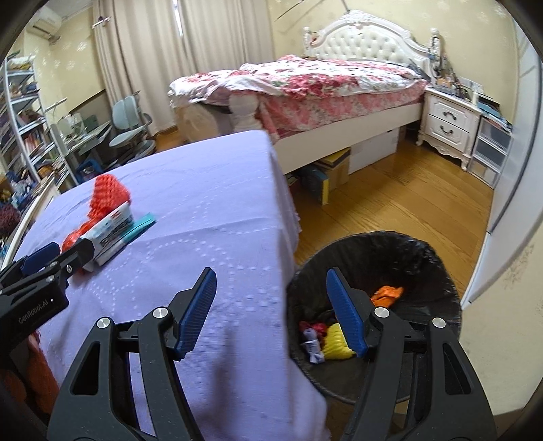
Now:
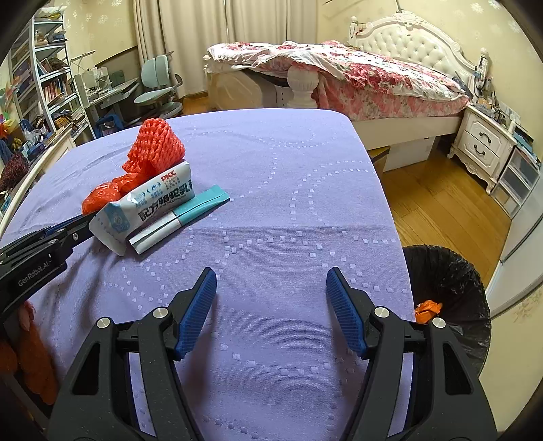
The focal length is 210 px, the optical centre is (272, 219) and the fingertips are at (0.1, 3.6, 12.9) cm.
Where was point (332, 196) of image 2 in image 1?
[222, 204]
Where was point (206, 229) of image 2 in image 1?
[138, 243]
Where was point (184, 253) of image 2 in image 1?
[126, 260]
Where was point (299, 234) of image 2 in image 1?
[191, 236]
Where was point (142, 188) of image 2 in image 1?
[99, 226]
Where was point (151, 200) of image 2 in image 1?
[107, 233]
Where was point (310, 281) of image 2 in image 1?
[192, 267]
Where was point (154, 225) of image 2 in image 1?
[109, 247]
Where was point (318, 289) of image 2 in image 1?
[196, 273]
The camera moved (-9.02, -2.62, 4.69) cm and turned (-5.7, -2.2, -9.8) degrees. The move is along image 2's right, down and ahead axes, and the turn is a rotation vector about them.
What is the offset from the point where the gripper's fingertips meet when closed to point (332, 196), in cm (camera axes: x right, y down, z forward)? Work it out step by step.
Same point in image 1: (222, 204)
Lens distortion: small
Corrected for the turn = (222, 204) rotated by (5.7, 2.2, 9.8) degrees = (235, 175)
Parallax in x = 235 − 332 = -97 px
Pixels from centre = 235 − 272 = -37 px
Depth = (focal length × move right − pixels from centre × move ahead) ÷ parallax = (210 × (-9.02) − (-37) × 4.69) ÷ (-97) = (-1894.2 − (-173.53)) ÷ (-97) = -1720.67 ÷ (-97) = 17.7 cm
Right of the camera ≈ 5.2 cm
Down from the camera ≈ -2.0 cm
Offset = (right, down, depth) − fingertips = (5.2, -2.0, 17.7) − (0.1, 3.6, 12.9) = (5.1, -5.6, 4.8) cm
Would the fingertips close on that exact spot? no
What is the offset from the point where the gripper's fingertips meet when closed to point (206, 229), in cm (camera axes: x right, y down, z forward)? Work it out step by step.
Same point in image 1: (138, 243)
Lens distortion: too large to triangulate
Depth by eye ≈ 15.7 cm
Right of the camera ≈ -5.1 cm
Down from the camera ≈ 0.8 cm
Offset = (right, down, depth) − fingertips = (-5.1, 0.8, 15.7) − (0.1, 3.6, 12.9) = (-5.2, -2.8, 2.8) cm
Would the fingertips close on that exact spot? no
